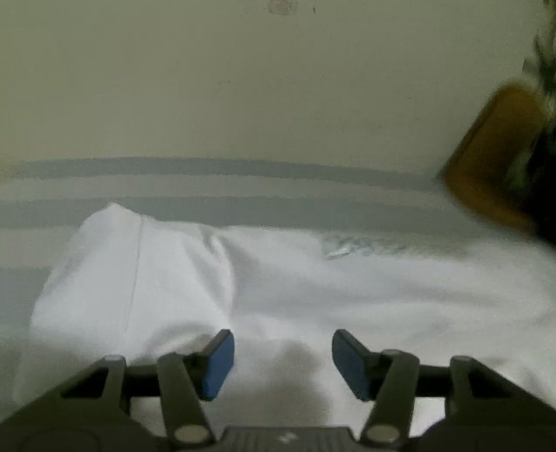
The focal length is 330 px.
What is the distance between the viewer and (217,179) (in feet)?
1.17

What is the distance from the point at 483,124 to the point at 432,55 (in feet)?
0.48

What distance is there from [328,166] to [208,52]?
0.22 m

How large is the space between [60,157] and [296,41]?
1.193ft

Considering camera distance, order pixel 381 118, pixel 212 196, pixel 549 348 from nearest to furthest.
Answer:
pixel 549 348 < pixel 212 196 < pixel 381 118

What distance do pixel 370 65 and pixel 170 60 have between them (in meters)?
0.26

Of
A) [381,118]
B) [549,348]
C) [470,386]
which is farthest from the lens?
[381,118]

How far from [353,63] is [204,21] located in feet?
0.65

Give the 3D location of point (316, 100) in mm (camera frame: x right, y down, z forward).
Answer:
(50, -168, 405)

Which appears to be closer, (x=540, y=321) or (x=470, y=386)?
(x=470, y=386)

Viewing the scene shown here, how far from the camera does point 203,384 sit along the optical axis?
8.8 cm

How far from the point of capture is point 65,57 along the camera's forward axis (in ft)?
1.02

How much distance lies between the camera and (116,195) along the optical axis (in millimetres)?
309

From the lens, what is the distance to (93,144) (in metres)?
0.39

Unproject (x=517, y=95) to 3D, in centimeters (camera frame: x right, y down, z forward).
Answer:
(38.5, -22.9, 38.6)

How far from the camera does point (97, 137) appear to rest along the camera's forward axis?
39.0 cm

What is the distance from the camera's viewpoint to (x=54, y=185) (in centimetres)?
31.4

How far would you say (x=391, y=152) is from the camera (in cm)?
46.0

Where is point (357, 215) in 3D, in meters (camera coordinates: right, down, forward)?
(0.084, -0.012, 0.330)

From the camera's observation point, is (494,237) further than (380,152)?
No

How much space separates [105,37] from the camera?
12.30 inches

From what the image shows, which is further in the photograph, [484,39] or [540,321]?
[484,39]

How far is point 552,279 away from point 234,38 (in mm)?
479
